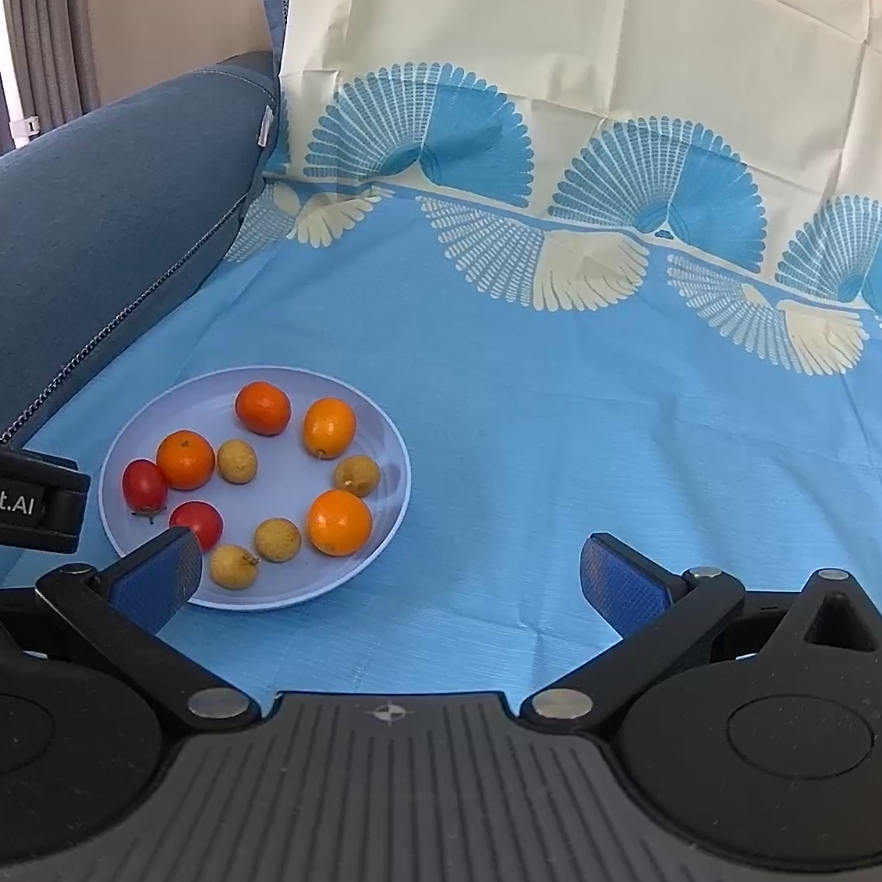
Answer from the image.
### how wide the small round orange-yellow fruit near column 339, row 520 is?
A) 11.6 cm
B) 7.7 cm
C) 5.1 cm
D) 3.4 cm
D)

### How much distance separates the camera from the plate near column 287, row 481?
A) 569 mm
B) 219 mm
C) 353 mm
C)

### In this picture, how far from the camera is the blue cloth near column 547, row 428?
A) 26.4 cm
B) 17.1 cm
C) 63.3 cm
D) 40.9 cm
D)

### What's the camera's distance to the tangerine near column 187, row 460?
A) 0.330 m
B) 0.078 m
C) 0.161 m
A)

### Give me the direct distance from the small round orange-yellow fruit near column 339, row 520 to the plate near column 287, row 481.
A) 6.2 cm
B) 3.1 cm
A)

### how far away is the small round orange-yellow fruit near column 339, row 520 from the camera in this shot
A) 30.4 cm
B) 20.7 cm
A)

